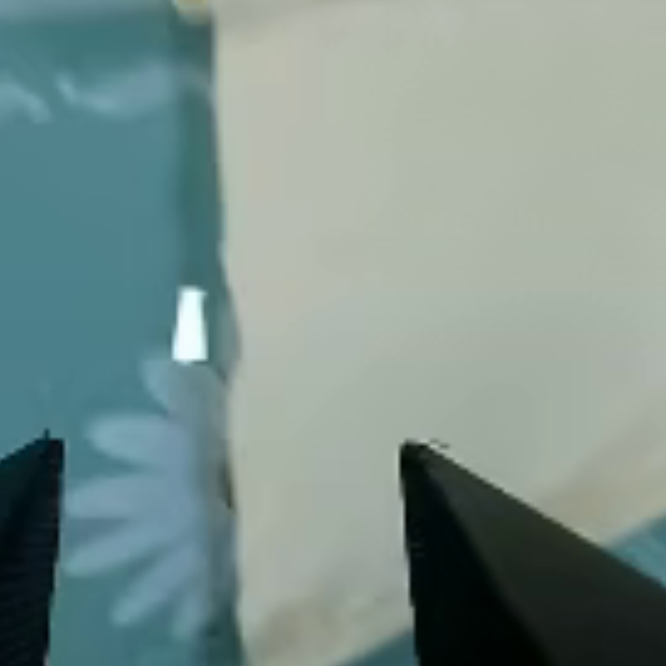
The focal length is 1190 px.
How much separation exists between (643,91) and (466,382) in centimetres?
8.7

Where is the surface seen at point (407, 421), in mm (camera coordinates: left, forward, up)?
(-19, 317, -24)

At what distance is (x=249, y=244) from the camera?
262 millimetres

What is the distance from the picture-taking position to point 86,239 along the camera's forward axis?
0.24 m

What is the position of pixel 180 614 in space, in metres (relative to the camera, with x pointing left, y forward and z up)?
(0.040, 0.314, -0.075)

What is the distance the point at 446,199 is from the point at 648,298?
87 mm

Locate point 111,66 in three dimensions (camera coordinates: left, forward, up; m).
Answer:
(0.043, 0.227, 0.052)

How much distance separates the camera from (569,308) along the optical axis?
326mm

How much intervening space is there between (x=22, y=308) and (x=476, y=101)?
0.370 feet

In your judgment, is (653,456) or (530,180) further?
(653,456)

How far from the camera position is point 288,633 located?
0.34 metres

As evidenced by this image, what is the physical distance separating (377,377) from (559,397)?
68mm

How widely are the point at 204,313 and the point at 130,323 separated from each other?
1.8 cm

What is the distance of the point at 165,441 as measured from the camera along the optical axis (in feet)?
0.92

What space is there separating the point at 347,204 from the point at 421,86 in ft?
0.10

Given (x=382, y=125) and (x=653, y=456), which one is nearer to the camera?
(x=382, y=125)

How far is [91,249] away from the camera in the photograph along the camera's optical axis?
0.24 metres

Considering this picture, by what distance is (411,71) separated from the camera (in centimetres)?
26.0

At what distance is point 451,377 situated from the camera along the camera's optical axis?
12.48 inches

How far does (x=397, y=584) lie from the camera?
35.5cm
